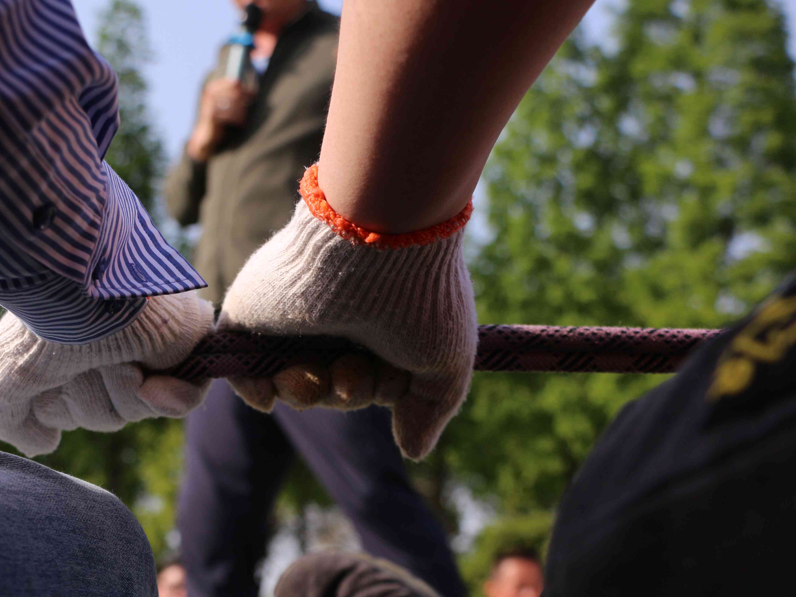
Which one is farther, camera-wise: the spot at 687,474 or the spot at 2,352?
spot at 2,352
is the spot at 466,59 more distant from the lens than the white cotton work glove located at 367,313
No.
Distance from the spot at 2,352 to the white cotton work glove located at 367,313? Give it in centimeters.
17.7
